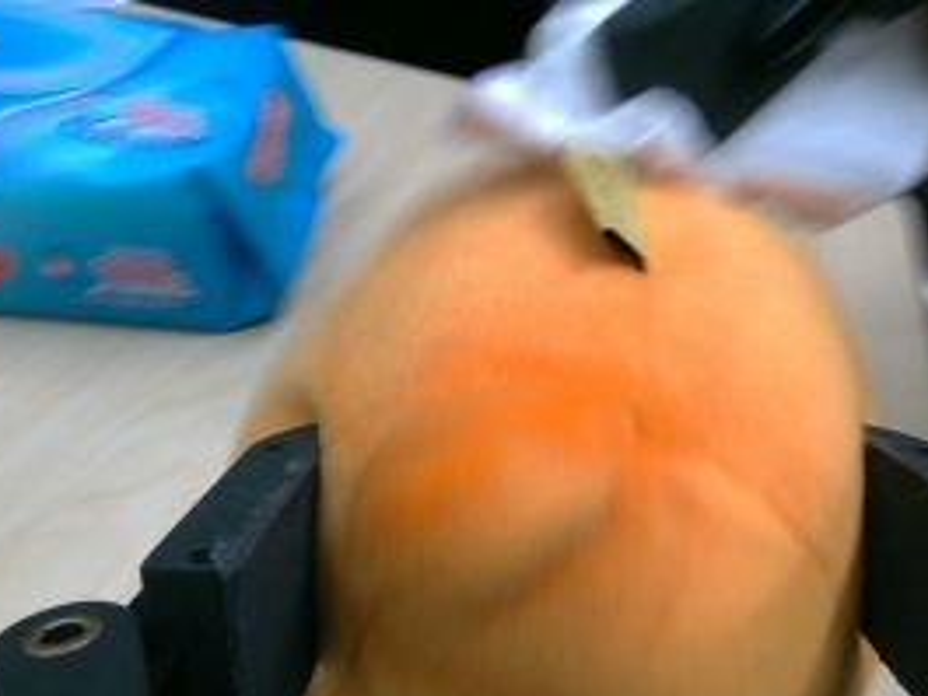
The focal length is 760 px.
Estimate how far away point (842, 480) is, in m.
0.083
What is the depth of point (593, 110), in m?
0.104
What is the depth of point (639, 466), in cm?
7.1
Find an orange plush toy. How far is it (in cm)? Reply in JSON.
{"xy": [586, 683], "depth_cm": 6.7}
